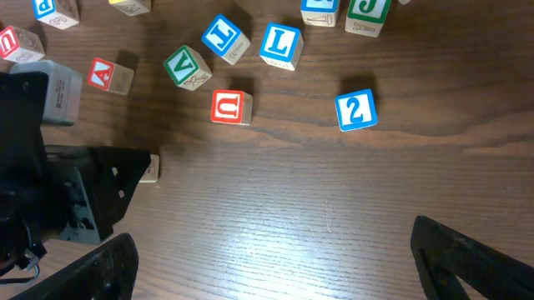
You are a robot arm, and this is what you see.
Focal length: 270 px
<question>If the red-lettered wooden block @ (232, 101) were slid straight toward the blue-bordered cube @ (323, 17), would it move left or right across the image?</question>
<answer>Right</answer>
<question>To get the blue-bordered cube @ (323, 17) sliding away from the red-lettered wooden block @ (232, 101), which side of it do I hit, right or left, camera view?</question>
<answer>Left</answer>
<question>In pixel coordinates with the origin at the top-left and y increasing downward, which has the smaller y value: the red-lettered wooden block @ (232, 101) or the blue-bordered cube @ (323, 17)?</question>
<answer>The blue-bordered cube</answer>
